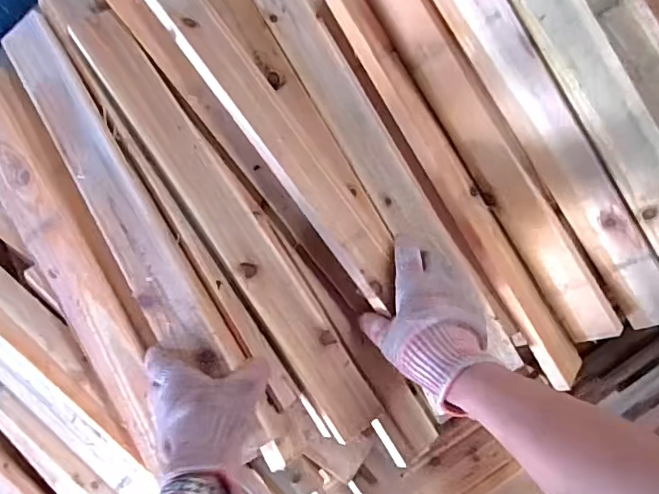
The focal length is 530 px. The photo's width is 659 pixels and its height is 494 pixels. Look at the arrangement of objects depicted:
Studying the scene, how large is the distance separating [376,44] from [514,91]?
0.480ft

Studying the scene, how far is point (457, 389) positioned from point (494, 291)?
188mm

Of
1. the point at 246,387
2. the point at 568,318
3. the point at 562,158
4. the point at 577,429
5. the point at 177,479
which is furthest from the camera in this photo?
the point at 568,318

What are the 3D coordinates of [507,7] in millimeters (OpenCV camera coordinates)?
(161, -217, 487)

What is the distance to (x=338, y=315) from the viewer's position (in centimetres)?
55.7

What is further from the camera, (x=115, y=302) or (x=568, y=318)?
(x=568, y=318)

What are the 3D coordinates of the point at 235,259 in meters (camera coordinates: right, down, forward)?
(-0.092, 0.012, 0.517)

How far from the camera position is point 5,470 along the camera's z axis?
66.3 cm

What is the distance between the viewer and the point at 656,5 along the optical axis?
508 millimetres

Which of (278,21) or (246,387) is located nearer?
(246,387)

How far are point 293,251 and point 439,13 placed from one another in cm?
27.4

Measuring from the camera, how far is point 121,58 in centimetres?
54.8

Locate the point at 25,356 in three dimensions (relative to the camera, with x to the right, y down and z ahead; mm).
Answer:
(-313, 112, 544)

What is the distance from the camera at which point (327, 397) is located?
19.89 inches

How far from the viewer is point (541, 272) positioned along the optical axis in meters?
0.590

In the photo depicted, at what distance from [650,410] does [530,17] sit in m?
0.450

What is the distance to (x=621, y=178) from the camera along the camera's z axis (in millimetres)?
519

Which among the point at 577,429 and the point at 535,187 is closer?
the point at 577,429

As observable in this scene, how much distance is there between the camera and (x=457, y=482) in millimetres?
1000

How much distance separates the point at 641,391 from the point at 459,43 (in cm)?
46.6

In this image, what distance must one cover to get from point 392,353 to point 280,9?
0.371 metres

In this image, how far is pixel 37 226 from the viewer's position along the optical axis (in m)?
0.537

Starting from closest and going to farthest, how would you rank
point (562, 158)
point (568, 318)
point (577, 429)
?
point (577, 429), point (562, 158), point (568, 318)
